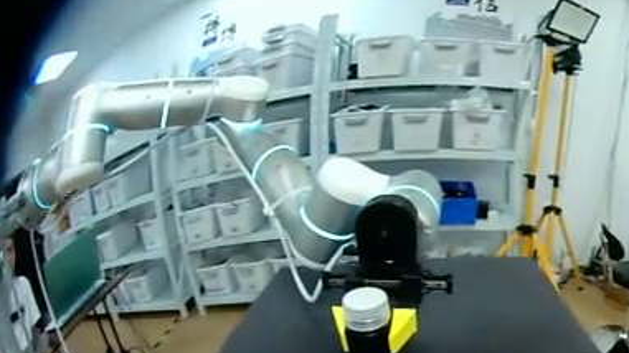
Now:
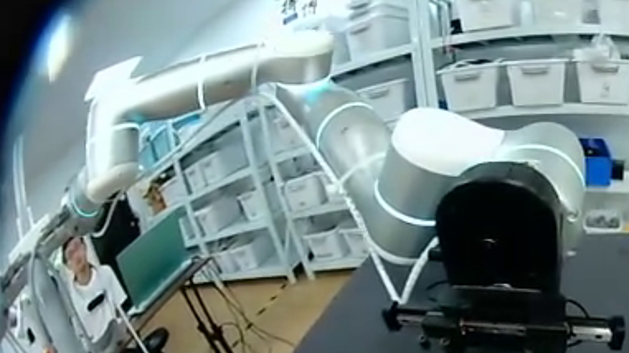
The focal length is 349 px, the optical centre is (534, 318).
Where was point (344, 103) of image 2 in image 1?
[276, 144]
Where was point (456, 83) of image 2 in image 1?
[346, 127]
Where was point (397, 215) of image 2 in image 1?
[317, 231]
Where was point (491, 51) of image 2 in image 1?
[380, 98]
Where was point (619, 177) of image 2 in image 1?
[484, 216]
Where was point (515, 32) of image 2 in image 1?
[404, 81]
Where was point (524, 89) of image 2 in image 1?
[404, 136]
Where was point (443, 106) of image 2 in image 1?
[333, 147]
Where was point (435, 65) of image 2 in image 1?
[330, 107]
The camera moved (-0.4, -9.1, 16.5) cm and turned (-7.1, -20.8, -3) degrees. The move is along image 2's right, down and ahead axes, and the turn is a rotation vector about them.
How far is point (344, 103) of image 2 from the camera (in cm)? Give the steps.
In image 1: (276, 144)
Lens distortion: too large to triangulate
Depth ≈ 35.9 cm
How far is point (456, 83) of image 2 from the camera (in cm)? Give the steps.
In image 1: (346, 127)
Lens distortion: too large to triangulate
Depth ≈ 136.2 cm
